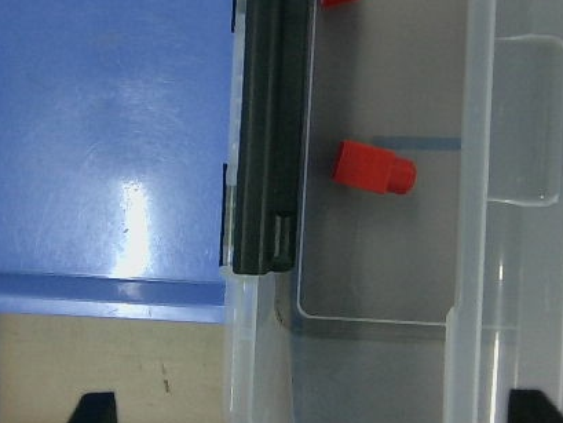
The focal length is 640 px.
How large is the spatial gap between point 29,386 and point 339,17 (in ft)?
1.227

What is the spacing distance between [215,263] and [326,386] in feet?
0.425

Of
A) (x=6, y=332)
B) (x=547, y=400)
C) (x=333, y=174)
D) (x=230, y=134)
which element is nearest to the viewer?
(x=547, y=400)

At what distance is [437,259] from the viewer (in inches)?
19.68

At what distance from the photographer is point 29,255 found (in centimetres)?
49.1

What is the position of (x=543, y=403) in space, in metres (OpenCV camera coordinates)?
(0.056, 0.041, 0.140)

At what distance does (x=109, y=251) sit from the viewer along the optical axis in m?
0.493

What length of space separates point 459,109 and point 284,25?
0.724 feet

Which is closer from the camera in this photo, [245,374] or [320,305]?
[245,374]

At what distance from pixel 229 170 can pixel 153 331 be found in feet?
0.724

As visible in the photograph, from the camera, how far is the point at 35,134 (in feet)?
1.580

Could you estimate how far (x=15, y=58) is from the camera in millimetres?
475

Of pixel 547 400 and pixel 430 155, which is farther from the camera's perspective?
pixel 430 155

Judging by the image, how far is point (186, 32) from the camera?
0.477 metres

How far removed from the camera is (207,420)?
1.675ft

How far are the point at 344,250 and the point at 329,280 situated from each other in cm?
2.6

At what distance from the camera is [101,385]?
0.506 m

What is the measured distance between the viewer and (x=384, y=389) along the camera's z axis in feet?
1.672

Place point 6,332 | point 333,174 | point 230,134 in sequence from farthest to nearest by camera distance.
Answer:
point 6,332, point 333,174, point 230,134

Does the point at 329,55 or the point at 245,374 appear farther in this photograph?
the point at 329,55

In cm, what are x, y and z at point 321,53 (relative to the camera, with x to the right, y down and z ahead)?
(3.1, -12.1, 48.0)

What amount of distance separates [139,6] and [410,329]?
1.068 ft

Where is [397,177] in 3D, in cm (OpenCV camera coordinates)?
(8.3, -2.5, 46.0)
